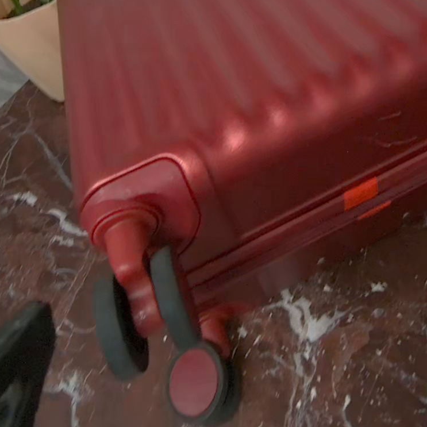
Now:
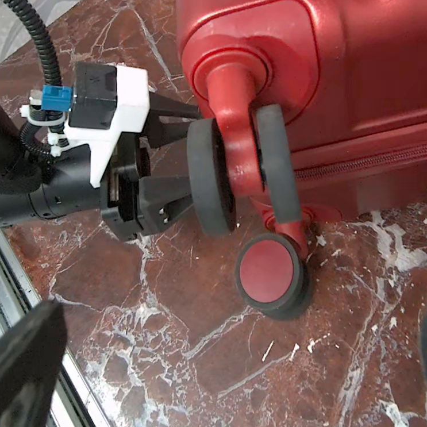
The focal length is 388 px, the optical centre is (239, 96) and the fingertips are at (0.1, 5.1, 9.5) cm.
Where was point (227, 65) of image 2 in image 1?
[121, 223]
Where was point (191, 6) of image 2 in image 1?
[84, 172]
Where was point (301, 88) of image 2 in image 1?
[187, 222]
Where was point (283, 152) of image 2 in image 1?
[174, 295]
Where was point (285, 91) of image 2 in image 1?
[175, 227]
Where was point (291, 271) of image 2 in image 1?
[216, 375]
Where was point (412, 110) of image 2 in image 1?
[283, 212]
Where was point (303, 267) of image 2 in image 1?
[227, 366]
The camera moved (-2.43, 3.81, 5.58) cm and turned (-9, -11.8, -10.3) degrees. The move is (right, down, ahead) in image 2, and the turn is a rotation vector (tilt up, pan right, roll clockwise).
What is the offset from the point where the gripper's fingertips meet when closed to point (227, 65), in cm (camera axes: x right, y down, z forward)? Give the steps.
Same point in image 1: (121, 223)
Lens distortion: small, but non-square pixels can throw off triangulation
Depth ≈ 19.7 cm
Right of the camera = (x - centre x) * depth / focal length = (227 - 239) * 19.7 / 388 = -0.6 cm
Down from the camera = (y - centre y) * depth / focal length = (65 - 96) * 19.7 / 388 = -1.6 cm
Offset = (right, down, depth) - fingertips = (-0.6, -1.6, 19.7) - (0.1, 5.1, 9.5) = (-0.7, -6.7, 10.2) cm
Between the fingers? no
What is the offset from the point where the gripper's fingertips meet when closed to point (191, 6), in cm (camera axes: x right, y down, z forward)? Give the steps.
Same point in image 1: (84, 172)
Lens distortion: small, but non-square pixels can throw off triangulation
Depth ≈ 21.3 cm
Right of the camera ≈ -2.6 cm
Down from the camera ≈ -4.6 cm
Offset = (right, down, depth) - fingertips = (-2.6, -4.6, 21.3) - (0.1, 5.1, 9.5) = (-2.7, -9.7, 11.8) cm
Between the fingers? no
